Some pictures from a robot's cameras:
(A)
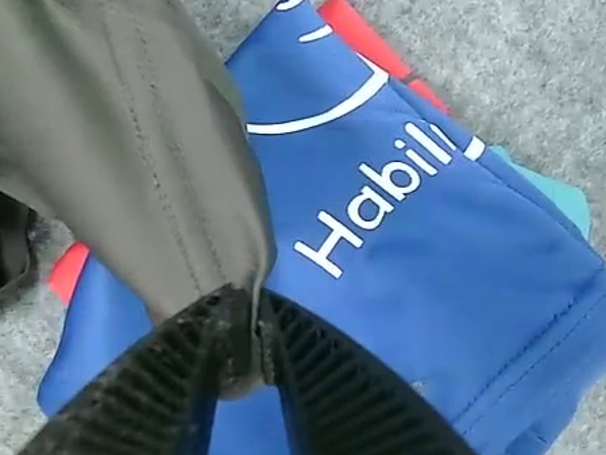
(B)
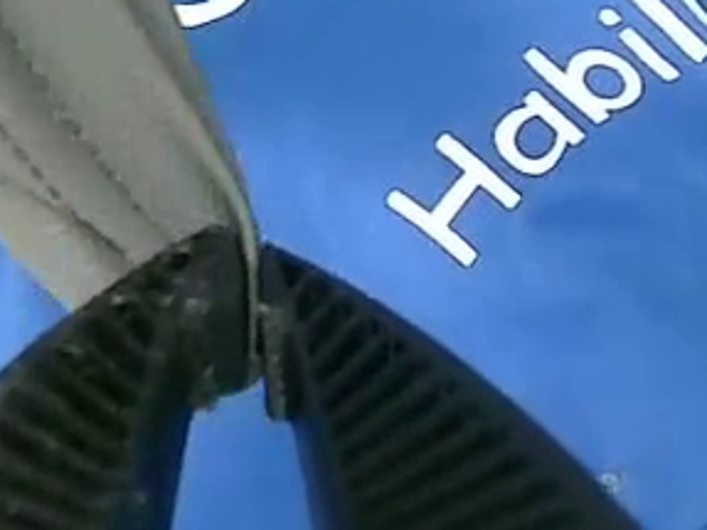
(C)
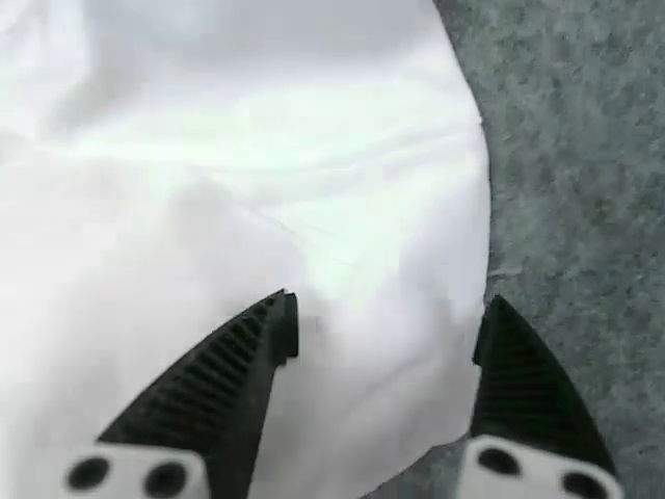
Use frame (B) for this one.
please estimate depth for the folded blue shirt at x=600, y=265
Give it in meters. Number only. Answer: 0.204
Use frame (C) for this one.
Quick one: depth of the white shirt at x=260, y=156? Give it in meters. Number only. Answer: 0.137
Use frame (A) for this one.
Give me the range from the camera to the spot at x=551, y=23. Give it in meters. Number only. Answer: 0.248
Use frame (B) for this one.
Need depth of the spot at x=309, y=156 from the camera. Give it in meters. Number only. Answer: 0.194
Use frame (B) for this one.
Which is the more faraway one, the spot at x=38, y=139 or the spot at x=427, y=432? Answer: spot at x=38, y=139
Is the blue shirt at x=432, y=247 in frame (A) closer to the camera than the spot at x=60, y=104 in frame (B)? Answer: No
